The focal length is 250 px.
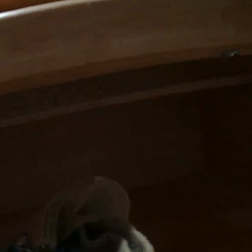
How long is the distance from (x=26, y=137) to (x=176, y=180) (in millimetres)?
248

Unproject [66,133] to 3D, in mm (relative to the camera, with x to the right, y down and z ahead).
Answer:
(-84, 9, 367)

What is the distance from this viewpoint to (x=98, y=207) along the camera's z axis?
123 millimetres

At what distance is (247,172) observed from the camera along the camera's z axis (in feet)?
1.19

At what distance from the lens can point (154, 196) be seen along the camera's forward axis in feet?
1.22

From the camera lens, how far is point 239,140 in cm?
37.3

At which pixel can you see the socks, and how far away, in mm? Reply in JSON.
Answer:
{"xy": [97, 208], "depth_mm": 123}

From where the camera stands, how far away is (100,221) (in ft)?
0.38

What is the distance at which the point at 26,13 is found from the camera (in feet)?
0.21

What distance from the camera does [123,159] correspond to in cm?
40.0

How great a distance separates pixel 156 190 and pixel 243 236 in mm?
161

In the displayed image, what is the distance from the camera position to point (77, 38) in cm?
7.0

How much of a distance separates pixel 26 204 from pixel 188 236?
23.5cm

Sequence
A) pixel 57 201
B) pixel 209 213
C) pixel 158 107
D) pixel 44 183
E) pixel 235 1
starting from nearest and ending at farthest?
pixel 235 1
pixel 57 201
pixel 209 213
pixel 44 183
pixel 158 107

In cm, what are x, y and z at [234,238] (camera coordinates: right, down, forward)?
(10.8, 10.5, 24.4)

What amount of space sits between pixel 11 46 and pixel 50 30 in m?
0.01

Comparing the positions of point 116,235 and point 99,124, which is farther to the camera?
point 99,124

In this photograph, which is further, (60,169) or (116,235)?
(60,169)
